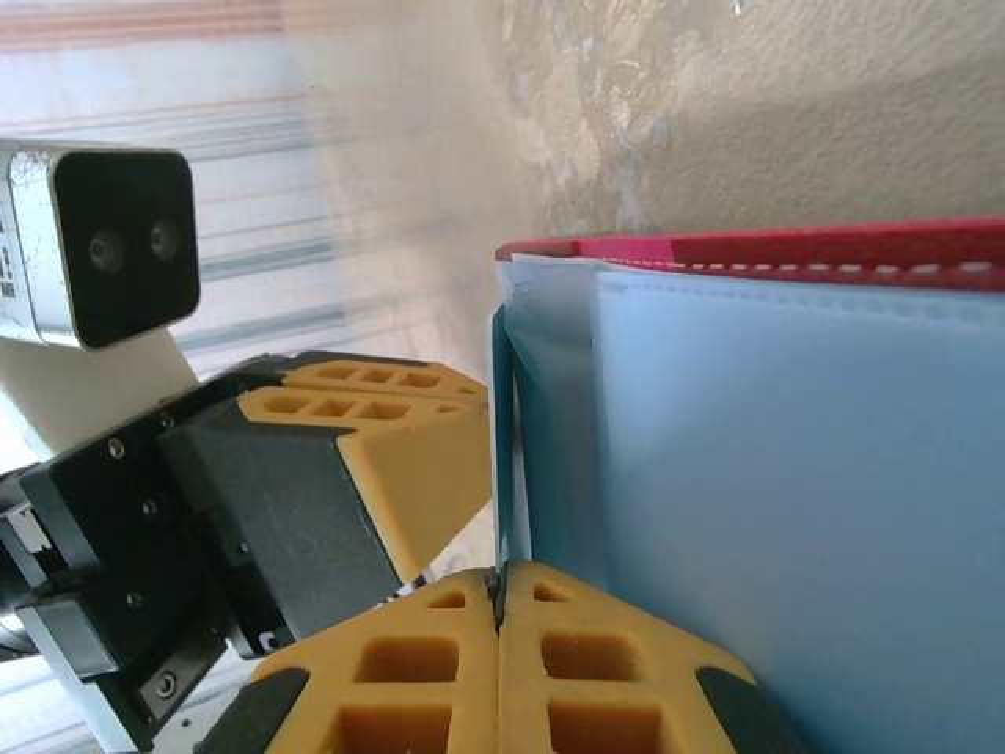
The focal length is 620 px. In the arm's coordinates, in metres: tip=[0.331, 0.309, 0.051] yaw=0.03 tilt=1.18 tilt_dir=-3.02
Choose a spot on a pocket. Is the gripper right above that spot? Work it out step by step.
Pocket: pixel (785, 503)
Spot straight below the gripper: (717, 523)
Gap right in the picture ≈ 0.026 m
Gap up in the picture ≈ 0.033 m
Picture right, in the arm's axes = (cos(yaw), sin(yaw)) = (cos(0.03), sin(0.03)) = (1.000, 0.030)
Picture up, in the arm's axes = (-sin(yaw), cos(yaw)) = (-0.030, 1.000)
Move = gap right * picture right + gap up * picture up = 0.026 * (1.000, 0.030) + 0.033 * (-0.030, 1.000) = (0.025, 0.034) m
Goal = tip + move = (0.331, 0.309) + (0.025, 0.034) = (0.356, 0.343) m
Length of the move = sqrt(0.025^2 + 0.034^2) = 0.042 m
Lined up (within 0.02 m)? 0.042 >= 0.02, so no
